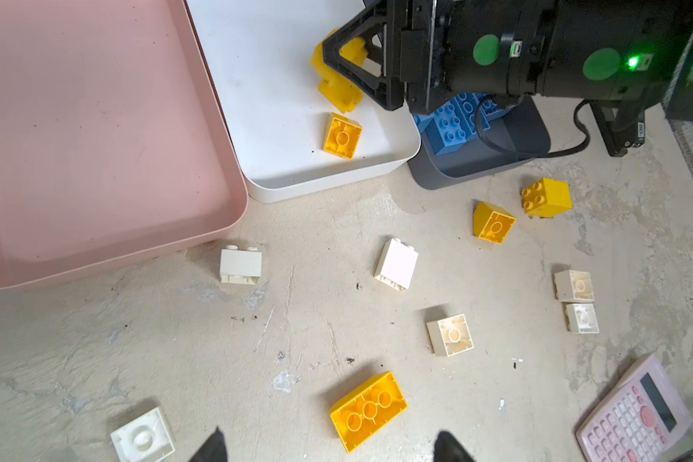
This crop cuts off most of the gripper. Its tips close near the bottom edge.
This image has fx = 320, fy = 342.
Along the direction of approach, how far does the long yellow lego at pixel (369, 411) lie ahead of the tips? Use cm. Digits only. 12.8
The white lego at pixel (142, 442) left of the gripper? yes
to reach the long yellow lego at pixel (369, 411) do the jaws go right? yes
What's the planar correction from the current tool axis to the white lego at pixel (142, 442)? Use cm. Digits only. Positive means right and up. [-12.7, -12.0]
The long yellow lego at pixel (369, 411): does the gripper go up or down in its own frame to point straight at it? down
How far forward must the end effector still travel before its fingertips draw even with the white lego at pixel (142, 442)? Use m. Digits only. 0.089
